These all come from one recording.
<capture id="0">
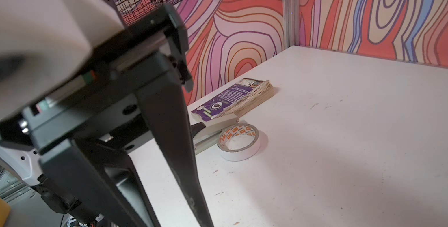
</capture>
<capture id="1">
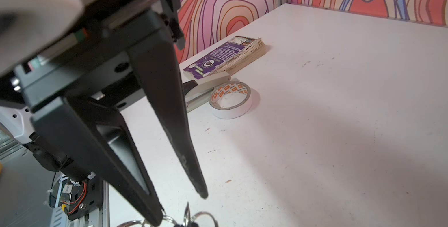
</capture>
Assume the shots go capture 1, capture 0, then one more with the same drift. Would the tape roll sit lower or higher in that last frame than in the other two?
lower

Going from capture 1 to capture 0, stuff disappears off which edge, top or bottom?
bottom

